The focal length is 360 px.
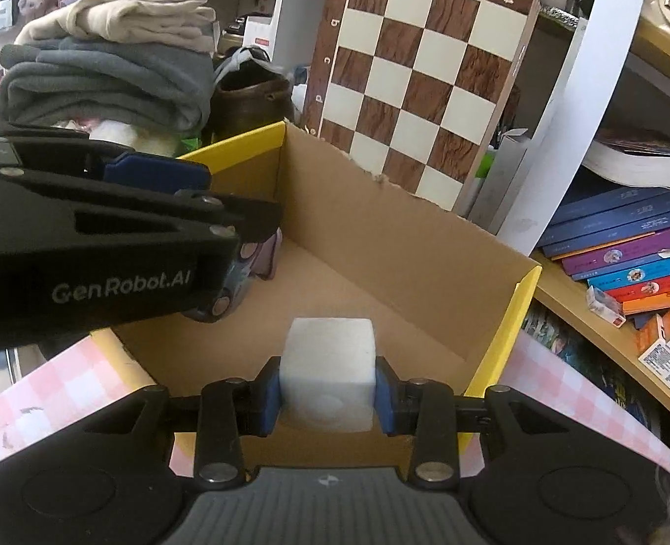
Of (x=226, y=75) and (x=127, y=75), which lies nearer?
(x=127, y=75)

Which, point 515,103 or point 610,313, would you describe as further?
point 515,103

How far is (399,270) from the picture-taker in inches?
11.80

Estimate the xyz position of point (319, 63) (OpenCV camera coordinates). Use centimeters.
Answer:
(-1.1, -16.2, 25.3)

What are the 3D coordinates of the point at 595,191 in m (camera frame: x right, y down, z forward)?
(0.290, -0.090, 0.326)

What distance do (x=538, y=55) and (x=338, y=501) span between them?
61.4 cm

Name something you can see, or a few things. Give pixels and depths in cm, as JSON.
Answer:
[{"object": "pink checked tablecloth", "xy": [560, 393], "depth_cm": 30.0}, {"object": "white cube", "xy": [327, 374], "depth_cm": 12.1}, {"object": "car", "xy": [245, 270], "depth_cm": 16.5}]

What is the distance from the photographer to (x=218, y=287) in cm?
8.9

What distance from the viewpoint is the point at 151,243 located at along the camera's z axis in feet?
0.21

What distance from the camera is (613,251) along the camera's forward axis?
0.33m

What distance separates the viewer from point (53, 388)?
0.666 ft

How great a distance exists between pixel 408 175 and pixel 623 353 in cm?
31.4

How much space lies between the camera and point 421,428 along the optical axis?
0.07m

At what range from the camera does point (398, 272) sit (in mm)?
302

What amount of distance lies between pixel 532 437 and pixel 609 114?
22.41 inches

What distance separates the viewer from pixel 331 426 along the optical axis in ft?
0.41

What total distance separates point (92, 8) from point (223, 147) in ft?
0.60

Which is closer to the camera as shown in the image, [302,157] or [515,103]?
[302,157]
